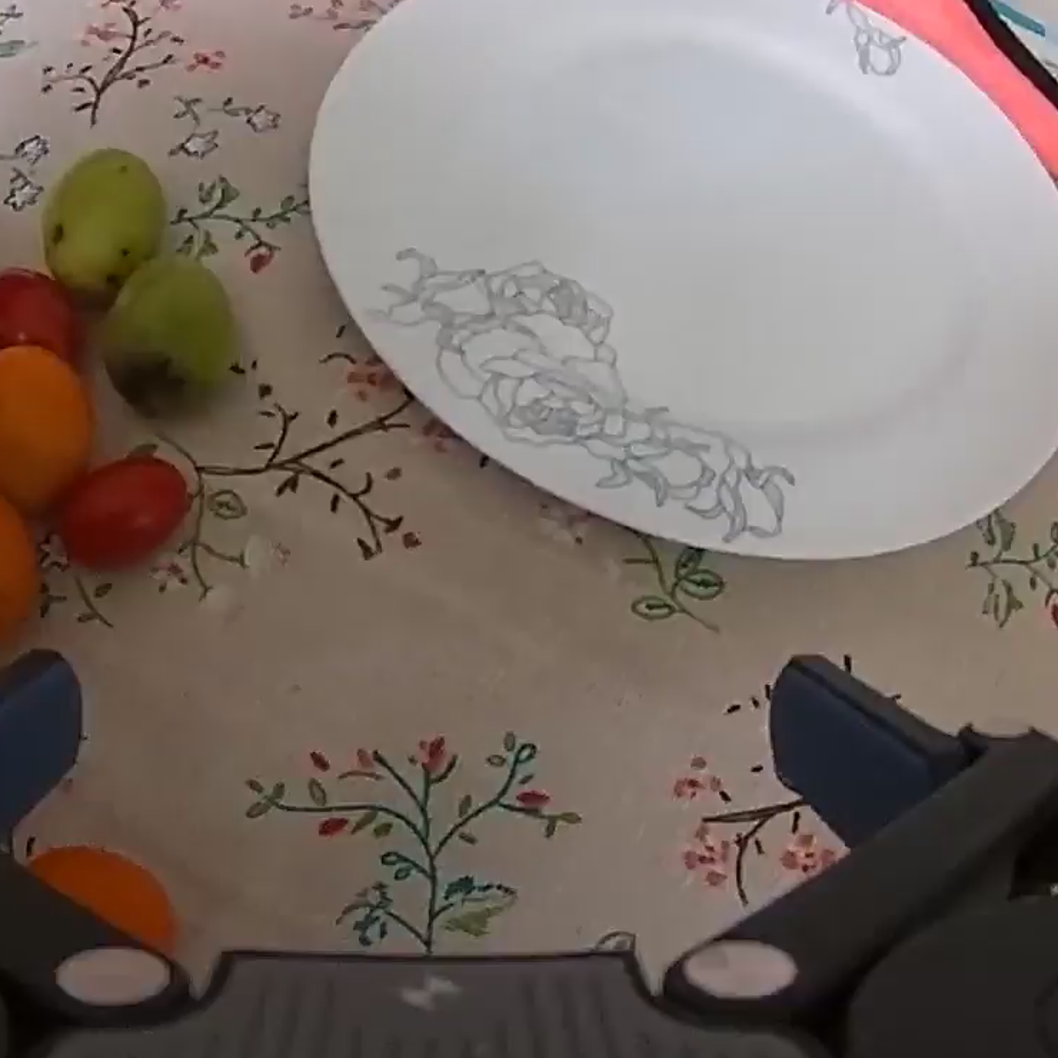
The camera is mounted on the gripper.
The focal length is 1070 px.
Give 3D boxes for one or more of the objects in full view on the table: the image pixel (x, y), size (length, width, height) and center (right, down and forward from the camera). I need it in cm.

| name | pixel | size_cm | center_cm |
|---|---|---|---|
| red tomato | [123, 511] | [2.7, 1.8, 1.5] | [-8.0, -0.1, 20.1] |
| green fruit | [169, 335] | [3.0, 2.7, 2.4] | [-7.6, -3.8, 21.4] |
| green fruit | [106, 216] | [3.2, 2.8, 2.3] | [-9.7, -6.5, 22.4] |

